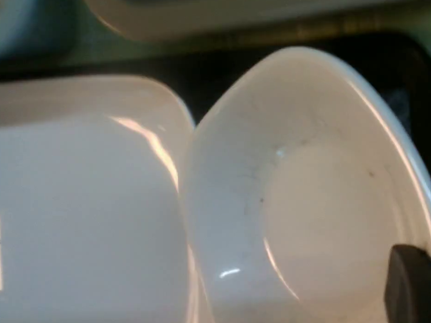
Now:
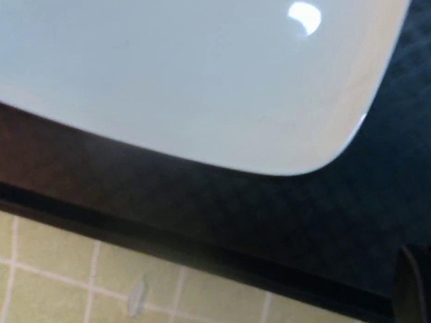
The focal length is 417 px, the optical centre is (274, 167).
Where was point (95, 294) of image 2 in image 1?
out of view
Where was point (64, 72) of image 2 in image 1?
out of view
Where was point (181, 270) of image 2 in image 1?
out of view
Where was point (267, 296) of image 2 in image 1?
out of view
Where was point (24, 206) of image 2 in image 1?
out of view
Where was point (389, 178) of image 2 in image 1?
out of view
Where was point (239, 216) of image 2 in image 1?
out of view
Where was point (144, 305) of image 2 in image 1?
out of view
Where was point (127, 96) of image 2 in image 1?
out of view
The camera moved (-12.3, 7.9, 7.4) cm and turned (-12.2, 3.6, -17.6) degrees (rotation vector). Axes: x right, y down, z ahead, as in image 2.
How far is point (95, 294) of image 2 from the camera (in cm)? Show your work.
Same point in image 1: out of view, so can't triangulate
Depth: about 23.5 cm
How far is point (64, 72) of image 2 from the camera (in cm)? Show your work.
Same point in image 1: out of view, so can't triangulate
Depth: about 21.9 cm
